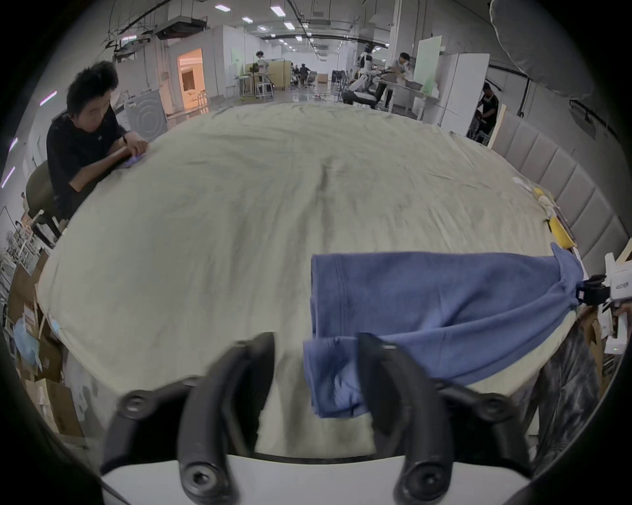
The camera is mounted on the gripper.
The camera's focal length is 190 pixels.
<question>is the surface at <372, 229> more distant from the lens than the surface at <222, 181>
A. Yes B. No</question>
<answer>B. No</answer>
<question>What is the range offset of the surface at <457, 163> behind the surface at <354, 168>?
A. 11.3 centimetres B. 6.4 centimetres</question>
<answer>A. 11.3 centimetres</answer>
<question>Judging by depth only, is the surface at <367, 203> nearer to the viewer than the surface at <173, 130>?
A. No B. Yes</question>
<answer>B. Yes</answer>
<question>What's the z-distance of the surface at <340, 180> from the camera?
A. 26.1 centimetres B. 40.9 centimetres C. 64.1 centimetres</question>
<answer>A. 26.1 centimetres</answer>
